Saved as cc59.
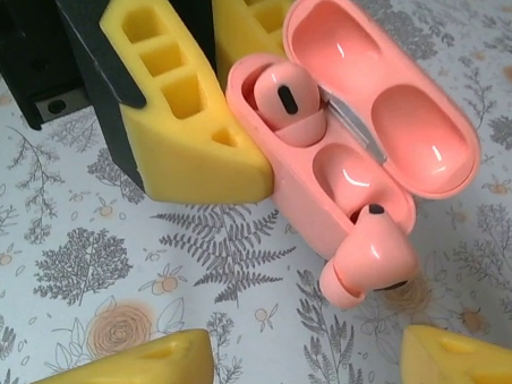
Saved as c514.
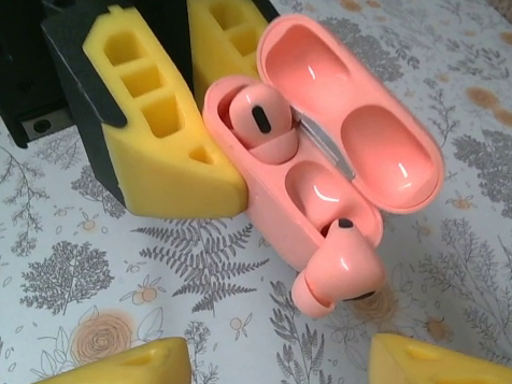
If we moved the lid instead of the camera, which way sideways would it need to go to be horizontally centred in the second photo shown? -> left
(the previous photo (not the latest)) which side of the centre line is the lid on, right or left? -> right
